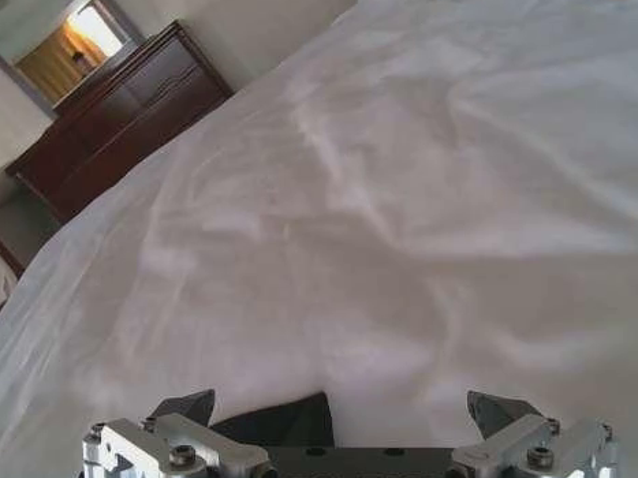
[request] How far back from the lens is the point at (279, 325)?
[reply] Maybe 361 mm.
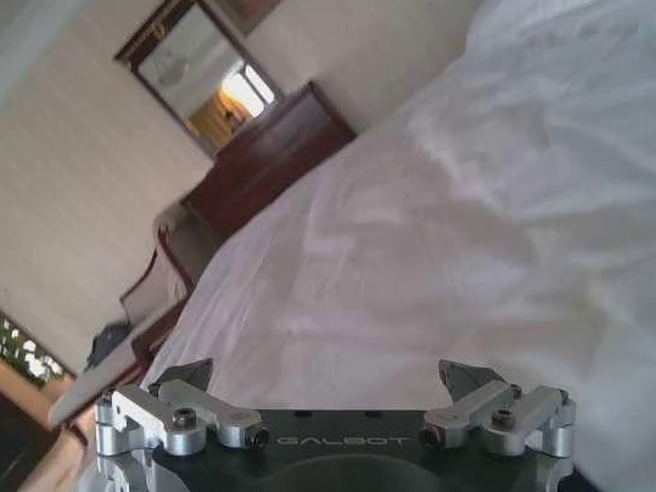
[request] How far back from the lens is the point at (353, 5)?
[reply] Maybe 3157 mm.
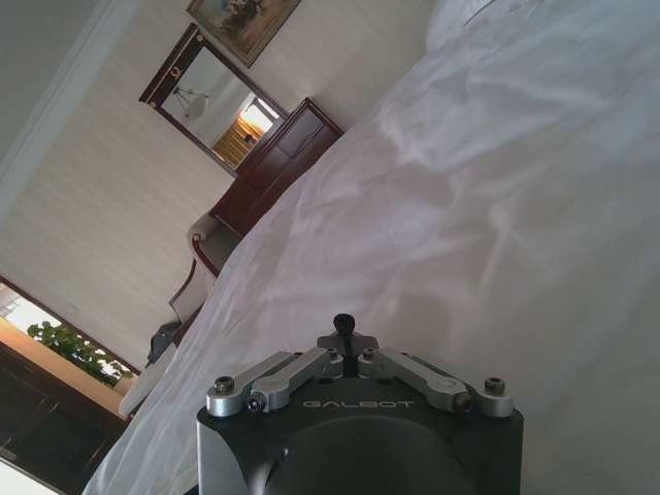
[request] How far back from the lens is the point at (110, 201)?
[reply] Maybe 3614 mm.
